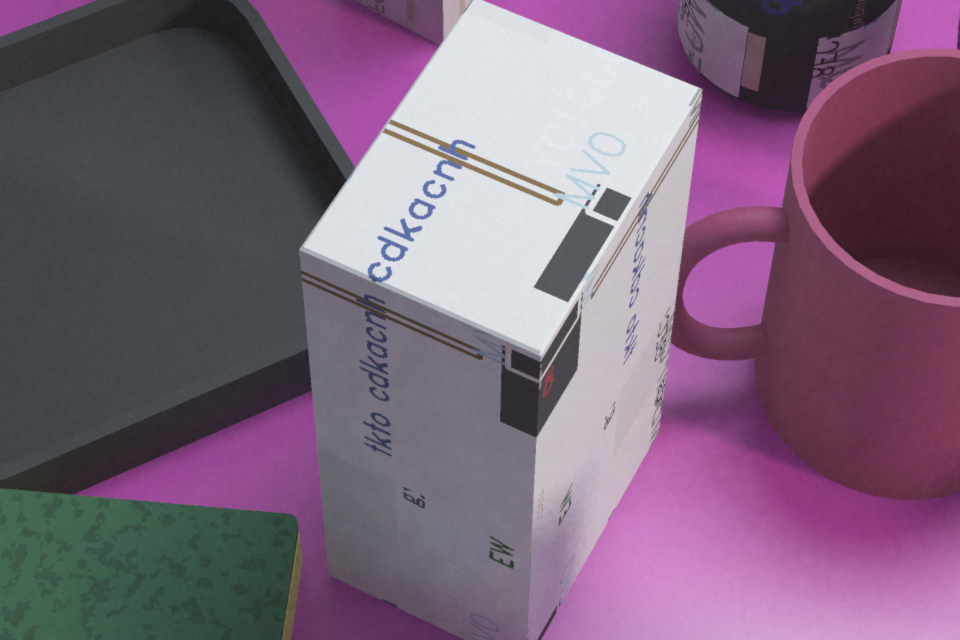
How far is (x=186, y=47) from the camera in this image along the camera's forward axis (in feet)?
2.788

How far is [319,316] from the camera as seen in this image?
0.625m

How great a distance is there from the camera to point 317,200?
2.675 ft

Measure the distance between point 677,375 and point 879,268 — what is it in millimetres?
75

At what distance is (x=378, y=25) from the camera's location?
0.860m

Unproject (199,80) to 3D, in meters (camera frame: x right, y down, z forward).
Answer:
(-0.093, -0.080, 0.842)

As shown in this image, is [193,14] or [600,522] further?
[193,14]

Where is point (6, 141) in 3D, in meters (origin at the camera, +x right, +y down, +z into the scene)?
(-0.155, -0.058, 0.828)

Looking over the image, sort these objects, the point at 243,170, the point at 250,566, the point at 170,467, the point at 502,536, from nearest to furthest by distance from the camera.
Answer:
1. the point at 502,536
2. the point at 250,566
3. the point at 170,467
4. the point at 243,170

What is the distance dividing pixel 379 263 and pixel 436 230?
0.017 m

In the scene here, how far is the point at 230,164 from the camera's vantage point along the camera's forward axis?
32.40 inches

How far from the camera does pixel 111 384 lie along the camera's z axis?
2.546ft

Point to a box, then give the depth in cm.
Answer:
(496, 321), 59.3 cm

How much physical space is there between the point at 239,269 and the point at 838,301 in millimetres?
204

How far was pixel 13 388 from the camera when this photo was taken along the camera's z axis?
775 millimetres

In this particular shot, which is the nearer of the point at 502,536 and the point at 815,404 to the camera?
the point at 502,536

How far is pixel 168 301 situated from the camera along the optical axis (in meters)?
0.793

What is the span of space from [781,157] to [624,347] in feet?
0.587
